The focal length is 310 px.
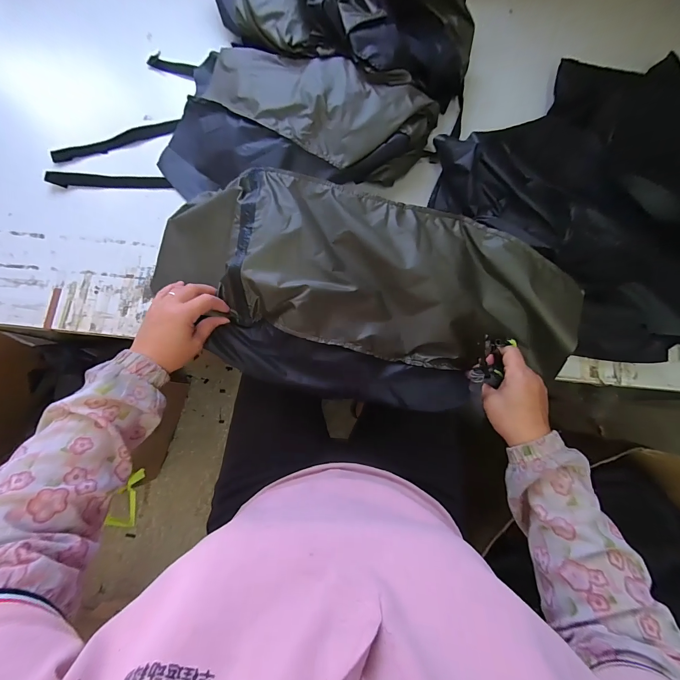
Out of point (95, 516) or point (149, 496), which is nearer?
point (95, 516)

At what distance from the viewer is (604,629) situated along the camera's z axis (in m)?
0.278

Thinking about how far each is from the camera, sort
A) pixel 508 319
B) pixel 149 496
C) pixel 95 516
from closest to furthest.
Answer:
pixel 95 516 → pixel 508 319 → pixel 149 496

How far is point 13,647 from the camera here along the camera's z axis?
0.186 metres

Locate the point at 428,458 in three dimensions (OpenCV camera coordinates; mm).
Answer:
(160, 216, 564)

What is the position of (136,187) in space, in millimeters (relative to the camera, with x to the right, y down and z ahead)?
(-330, -248, 502)

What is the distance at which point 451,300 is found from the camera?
0.408m

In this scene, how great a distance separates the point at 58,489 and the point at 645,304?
2.365 ft

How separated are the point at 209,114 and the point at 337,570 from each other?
1.977 feet

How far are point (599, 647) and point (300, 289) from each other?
0.456m

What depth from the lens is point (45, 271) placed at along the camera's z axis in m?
0.465

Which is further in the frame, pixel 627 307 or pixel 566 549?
pixel 627 307

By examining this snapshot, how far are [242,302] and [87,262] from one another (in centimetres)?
25.9

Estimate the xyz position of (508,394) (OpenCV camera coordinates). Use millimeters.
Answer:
(202, 66, 372)

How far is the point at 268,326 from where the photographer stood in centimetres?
43.9

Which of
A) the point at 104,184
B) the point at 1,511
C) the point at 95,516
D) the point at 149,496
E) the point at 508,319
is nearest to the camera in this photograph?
the point at 1,511

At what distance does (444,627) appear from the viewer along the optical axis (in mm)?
193

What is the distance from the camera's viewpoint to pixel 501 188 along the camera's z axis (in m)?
0.431

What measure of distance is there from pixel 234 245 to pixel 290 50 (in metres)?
0.316

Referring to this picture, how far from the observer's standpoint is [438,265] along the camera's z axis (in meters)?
0.412

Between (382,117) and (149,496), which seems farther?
(149,496)

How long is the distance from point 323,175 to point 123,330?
14.58 inches

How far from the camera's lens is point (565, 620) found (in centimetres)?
30.0
